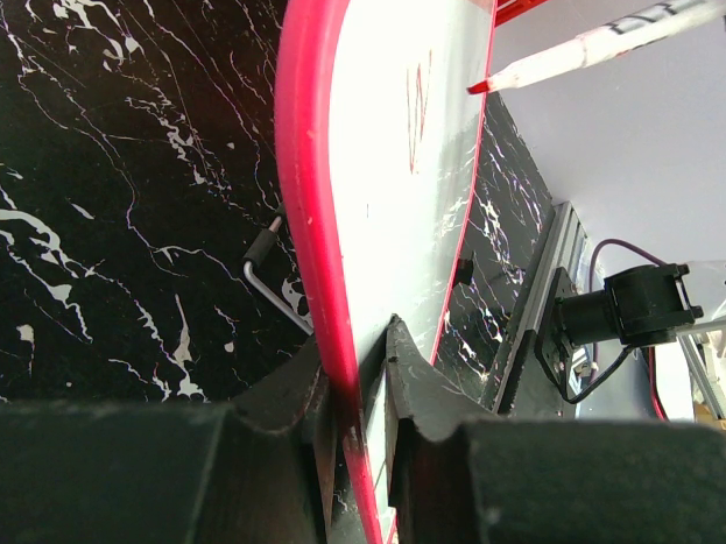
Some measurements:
Out of pixel (x=118, y=33) and pixel (x=684, y=85), which is closer in? pixel (x=118, y=33)
how far away is pixel (x=82, y=344) from the camera in this shot
(Unit: cm) Number only. 19.1
Give a pixel on a red-tipped marker, and its distance along the optical axis in cm. (x=597, y=47), 13.3 cm
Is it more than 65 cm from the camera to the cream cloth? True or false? Not in frame
